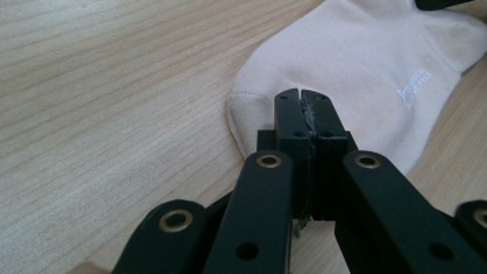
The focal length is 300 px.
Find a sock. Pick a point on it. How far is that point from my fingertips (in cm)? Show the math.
Where the fingertips would meet: pixel (296, 115), depth: about 11.2 cm
Sock: pixel (379, 53), depth: about 14.5 cm
Forward = object depth - fingertip depth = 14.5 - 11.2 = 3.3 cm
Right of the fingertips: about 4.4 cm
Down from the fingertips: about -3.0 cm
Distance = sqrt(forward^2 + right^2 + down^2) = sqrt(3.3^2 + 4.4^2 + (-3.0)^2) = 6.3 cm
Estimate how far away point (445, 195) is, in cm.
13.2
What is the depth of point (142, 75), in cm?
11.3
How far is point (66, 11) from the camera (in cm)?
11.6
